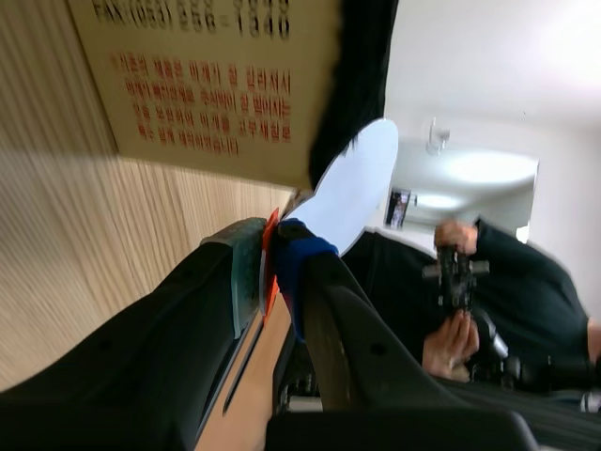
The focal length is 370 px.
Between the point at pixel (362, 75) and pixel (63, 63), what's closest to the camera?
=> the point at pixel (362, 75)
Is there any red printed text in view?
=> Yes, there are lines of red text.
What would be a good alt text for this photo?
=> A gripper reaches over a wooden surface beside a printed tan item, while a person in dark clothing holds a black device in the background.
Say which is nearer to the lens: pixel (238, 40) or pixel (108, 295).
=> pixel (238, 40)
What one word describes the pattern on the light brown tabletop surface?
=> Woodgrain
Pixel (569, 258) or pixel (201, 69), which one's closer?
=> pixel (201, 69)
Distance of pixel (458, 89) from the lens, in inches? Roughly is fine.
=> 80 inches
